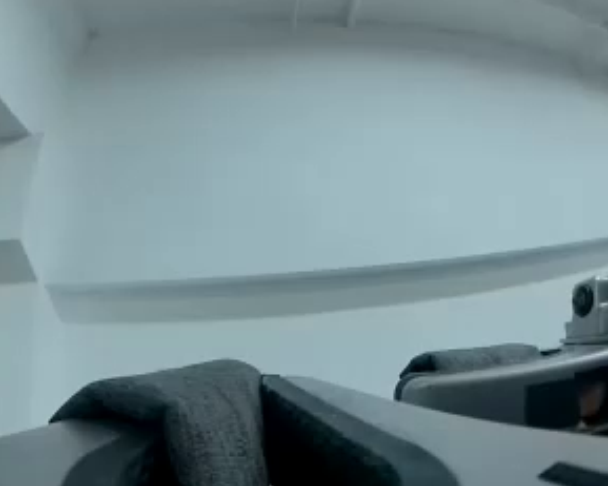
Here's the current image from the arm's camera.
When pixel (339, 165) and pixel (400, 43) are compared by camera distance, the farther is pixel (400, 43).
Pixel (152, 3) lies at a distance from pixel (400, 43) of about 1.57 m.
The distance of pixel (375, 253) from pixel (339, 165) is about 0.43 m.
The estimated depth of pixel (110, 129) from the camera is 1.34 m.
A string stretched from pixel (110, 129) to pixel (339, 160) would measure 1.14 m.
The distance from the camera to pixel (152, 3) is 1.49 m.
